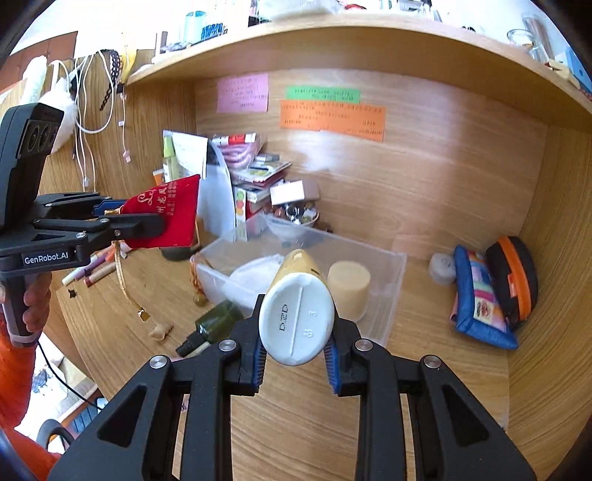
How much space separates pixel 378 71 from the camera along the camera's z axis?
0.932 ft

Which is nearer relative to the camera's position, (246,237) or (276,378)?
(276,378)

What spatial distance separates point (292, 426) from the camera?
0.591 feet

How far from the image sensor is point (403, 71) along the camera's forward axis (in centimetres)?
25.1

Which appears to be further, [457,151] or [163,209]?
[457,151]

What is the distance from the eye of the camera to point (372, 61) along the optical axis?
0.758 feet

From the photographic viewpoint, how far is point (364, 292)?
26.2cm

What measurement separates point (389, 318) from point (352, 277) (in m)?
0.08

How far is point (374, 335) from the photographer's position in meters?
0.28

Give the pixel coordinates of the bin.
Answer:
[389,296]

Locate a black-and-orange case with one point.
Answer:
[514,277]

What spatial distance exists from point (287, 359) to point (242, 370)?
0.058 ft

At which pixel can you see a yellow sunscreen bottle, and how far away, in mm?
[296, 318], 80 mm

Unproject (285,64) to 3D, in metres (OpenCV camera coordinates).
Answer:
(-0.013, -0.320, 0.309)

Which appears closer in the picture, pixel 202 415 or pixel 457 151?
pixel 202 415

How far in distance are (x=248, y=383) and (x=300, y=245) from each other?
1.109ft

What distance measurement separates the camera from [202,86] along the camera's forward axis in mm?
448

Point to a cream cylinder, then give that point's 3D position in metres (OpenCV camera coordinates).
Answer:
[350, 289], at (0.067, 0.050, 0.257)

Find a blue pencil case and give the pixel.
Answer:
(477, 300)

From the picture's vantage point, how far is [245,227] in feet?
1.24

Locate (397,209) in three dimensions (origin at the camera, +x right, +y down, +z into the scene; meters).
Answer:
(0.201, -0.070, 0.402)

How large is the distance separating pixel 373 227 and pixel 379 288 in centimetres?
14.6
